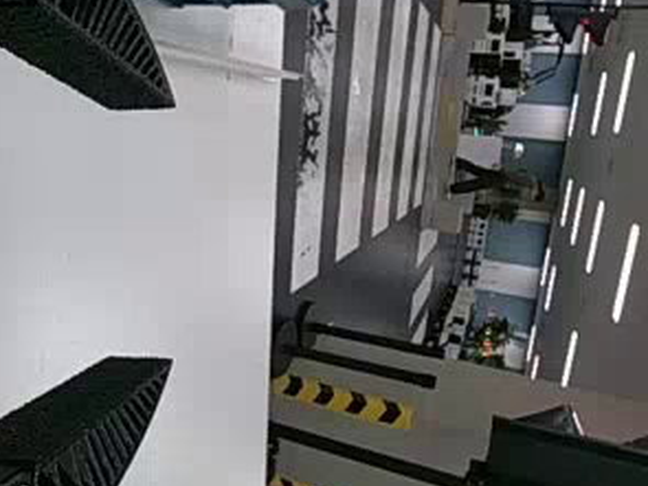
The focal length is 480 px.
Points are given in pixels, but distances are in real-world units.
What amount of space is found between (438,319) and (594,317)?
3498 mm

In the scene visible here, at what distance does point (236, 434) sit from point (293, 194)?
6.374 feet

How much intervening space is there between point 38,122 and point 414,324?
303.22 inches

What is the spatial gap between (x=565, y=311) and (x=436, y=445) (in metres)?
8.17

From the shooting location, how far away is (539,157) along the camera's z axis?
44.985 ft

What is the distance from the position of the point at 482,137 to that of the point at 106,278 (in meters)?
8.72

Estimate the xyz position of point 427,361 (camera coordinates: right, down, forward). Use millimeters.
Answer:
(702, 803, 3216)

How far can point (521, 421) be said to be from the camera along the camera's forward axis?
5.865 feet

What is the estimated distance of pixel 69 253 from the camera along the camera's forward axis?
41.9 centimetres

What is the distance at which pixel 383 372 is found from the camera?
2.49 metres

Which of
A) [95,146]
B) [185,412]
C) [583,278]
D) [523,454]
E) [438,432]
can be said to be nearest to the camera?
[95,146]

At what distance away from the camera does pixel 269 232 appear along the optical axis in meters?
0.76

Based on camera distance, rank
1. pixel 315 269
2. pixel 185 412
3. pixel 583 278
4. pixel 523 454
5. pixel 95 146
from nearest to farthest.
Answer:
pixel 95 146
pixel 185 412
pixel 523 454
pixel 315 269
pixel 583 278

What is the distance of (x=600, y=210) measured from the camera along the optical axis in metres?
7.93

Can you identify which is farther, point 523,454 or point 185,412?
point 523,454

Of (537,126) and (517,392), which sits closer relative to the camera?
(517,392)

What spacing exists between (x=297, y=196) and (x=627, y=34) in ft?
27.00

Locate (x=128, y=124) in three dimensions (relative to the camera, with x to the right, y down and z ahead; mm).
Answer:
(-184, -112, 453)

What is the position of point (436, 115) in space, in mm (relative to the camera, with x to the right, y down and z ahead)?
(1551, -1763, 6480)

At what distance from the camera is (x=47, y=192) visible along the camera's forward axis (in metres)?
0.39

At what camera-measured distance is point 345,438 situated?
2.65 m

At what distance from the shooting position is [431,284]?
8978 mm

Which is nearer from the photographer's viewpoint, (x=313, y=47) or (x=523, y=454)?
(x=523, y=454)
